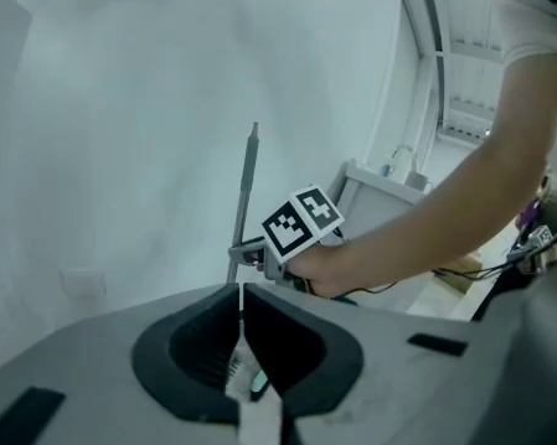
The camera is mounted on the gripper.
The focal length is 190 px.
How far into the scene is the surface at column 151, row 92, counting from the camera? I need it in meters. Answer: roughly 0.209 meters
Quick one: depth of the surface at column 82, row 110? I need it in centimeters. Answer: roughly 15.1 centimeters
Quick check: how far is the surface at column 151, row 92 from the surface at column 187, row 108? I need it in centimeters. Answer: roughly 7.0 centimeters
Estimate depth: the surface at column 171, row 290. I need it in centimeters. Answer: roughly 45.8 centimeters
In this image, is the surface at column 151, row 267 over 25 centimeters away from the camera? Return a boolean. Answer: true
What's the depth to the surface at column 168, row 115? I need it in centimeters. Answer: roughly 24.8 centimeters
